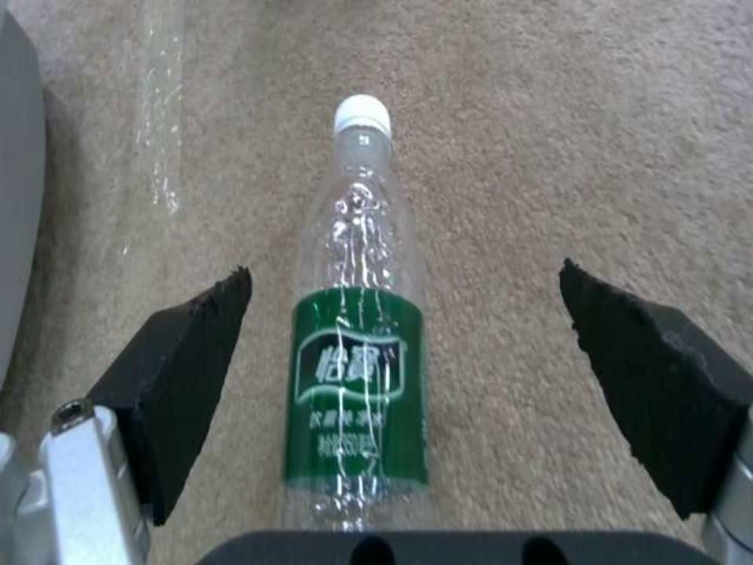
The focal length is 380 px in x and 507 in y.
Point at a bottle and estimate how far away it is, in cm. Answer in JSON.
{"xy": [354, 468], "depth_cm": 13.0}
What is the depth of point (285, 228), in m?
0.242
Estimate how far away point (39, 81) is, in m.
0.297
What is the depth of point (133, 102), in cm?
31.2
